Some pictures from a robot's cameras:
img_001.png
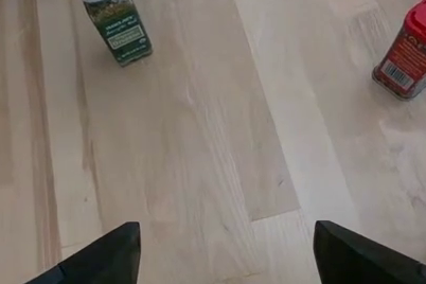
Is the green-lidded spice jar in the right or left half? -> Left.
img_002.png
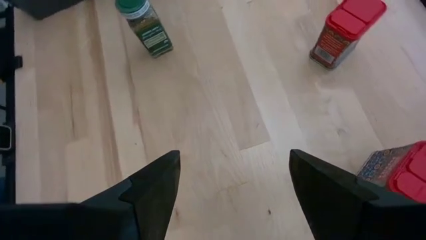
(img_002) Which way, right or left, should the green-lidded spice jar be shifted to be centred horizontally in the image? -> Right.
